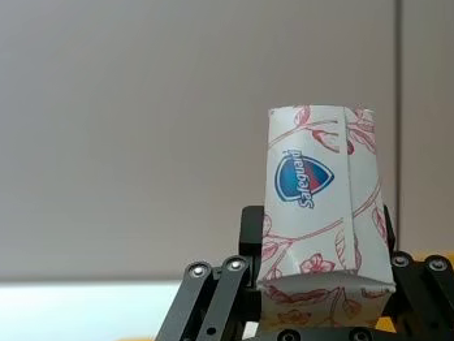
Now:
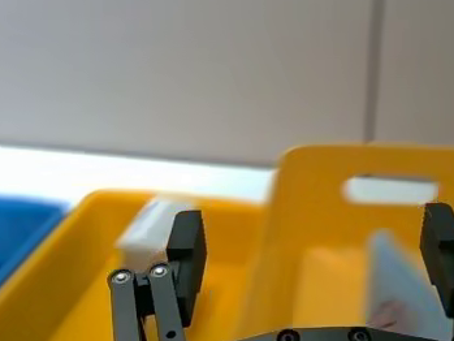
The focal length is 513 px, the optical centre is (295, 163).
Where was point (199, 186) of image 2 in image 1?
hidden
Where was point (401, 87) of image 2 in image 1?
[428, 185]
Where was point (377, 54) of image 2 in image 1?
[401, 152]
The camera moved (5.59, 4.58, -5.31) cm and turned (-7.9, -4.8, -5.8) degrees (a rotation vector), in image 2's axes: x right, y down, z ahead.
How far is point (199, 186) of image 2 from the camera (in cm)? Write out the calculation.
In image 1: hidden, so can't triangulate
Depth ≈ 59.2 cm
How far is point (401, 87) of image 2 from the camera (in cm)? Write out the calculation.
In image 1: (428, 185)
Lens distortion: small
With the camera's turn undone = (428, 185) rotated by (7.9, 4.8, 5.8) degrees = (476, 130)
Disparity in x = 476 - 401 = 75 px
Pixels from centre = 476 - 295 = 181 px
Depth = (focal length * move right - pixels from centre * move ahead) / disparity = (513 * 5.59 - 181 * (-5.31)) / 75 = (2867.67 - (-961.11)) / 75 = 3828.78 / 75 = 51.1 cm
